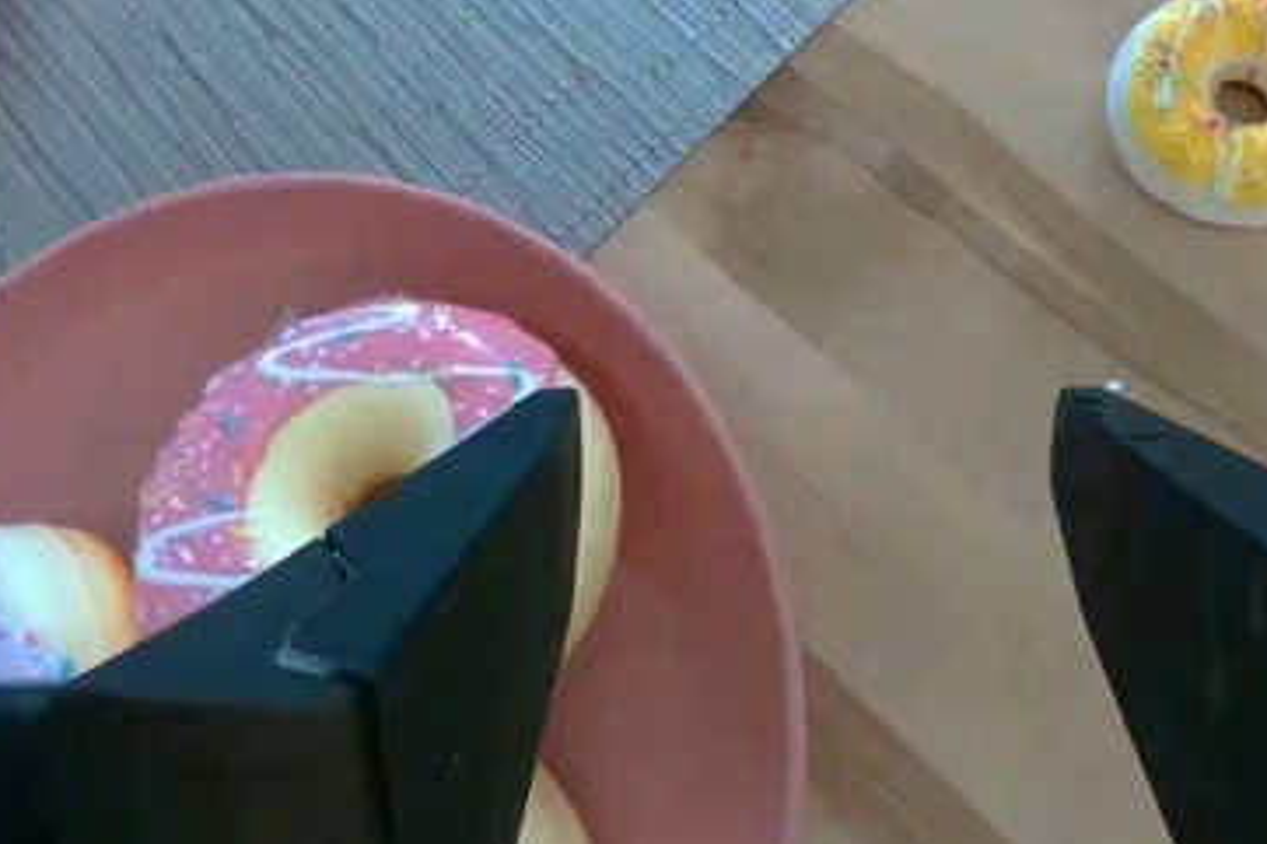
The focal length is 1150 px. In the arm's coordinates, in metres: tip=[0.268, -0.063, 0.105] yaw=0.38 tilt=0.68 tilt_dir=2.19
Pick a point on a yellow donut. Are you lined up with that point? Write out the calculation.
Yellow donut: at (1240, 40)
Spot straight below the gripper: (905, 533)
Error right in the picture: about 0.068 m
Error up in the picture: about 0.090 m
Picture right, in the arm's axes = (cos(yaw), sin(yaw)) = (cos(0.38), sin(0.38)) = (0.929, 0.371)
Picture up, in the arm's axes = (-sin(yaw), cos(yaw)) = (-0.371, 0.929)
Move = error right * picture right + error up * picture up = 0.068 * (0.929, 0.371) + 0.090 * (-0.371, 0.929) = (0.030, 0.109) m
New position = tip + move = (0.268, -0.063) + (0.030, 0.109) = (0.298, 0.046) m
Length of the move = sqrt(0.030^2 + 0.109^2) = 0.113 m
Lined up (within 0.02 m)? 0.113 >= 0.02, so no
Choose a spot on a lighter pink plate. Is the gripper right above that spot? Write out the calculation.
Lighter pink plate: at (12, 432)
Spot straight below the gripper: (905, 533)
Error right in the picture: about -0.178 m
Error up in the picture: about 0.021 m
Picture right, in the arm's axes = (cos(yaw), sin(yaw)) = (cos(0.38), sin(0.38)) = (0.929, 0.371)
Picture up, in the arm's axes = (-sin(yaw), cos(yaw)) = (-0.371, 0.929)
Move = error right * picture right + error up * picture up = -0.178 * (0.929, 0.371) + 0.021 * (-0.371, 0.929) = (-0.173, -0.047) m
New position = tip + move = (0.268, -0.063) + (-0.173, -0.047) = (0.095, -0.110) m
Length of the move = sqrt((-0.173)^2 + (-0.047)^2) = 0.179 m
Lined up (within 0.02 m)? 0.179 >= 0.02, so no
